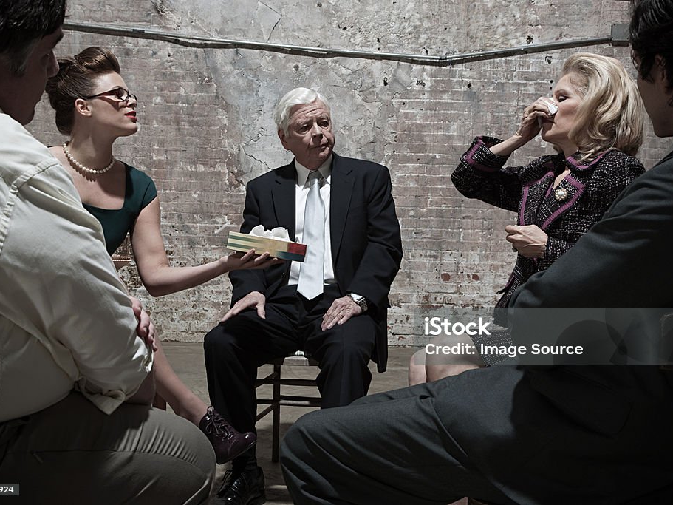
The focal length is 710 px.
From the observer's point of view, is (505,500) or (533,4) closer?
(505,500)

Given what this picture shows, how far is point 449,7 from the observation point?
5871 millimetres

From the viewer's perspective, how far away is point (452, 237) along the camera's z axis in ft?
19.5

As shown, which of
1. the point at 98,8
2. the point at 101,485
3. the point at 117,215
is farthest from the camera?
the point at 98,8

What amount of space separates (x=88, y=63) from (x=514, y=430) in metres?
2.27

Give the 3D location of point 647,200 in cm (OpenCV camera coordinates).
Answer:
(60, -10, 137)

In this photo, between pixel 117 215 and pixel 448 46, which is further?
pixel 448 46

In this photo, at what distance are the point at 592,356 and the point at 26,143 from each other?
1175 mm

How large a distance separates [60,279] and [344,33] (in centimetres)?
502

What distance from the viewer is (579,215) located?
105 inches

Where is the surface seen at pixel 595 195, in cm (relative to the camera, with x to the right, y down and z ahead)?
(97, -21, 264)

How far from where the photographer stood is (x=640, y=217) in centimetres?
136

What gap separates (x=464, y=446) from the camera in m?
1.51

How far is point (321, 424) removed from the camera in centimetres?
169

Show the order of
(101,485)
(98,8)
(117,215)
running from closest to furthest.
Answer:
(101,485)
(117,215)
(98,8)

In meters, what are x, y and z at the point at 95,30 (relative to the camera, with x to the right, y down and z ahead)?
(-1.95, -1.80, 5.75)

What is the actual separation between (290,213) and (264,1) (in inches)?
124

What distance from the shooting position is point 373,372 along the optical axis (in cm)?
517

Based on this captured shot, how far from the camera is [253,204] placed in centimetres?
343

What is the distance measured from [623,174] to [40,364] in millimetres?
2116

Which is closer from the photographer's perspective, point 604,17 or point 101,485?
point 101,485

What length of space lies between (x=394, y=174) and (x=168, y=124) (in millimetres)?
1914

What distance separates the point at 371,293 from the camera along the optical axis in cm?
309
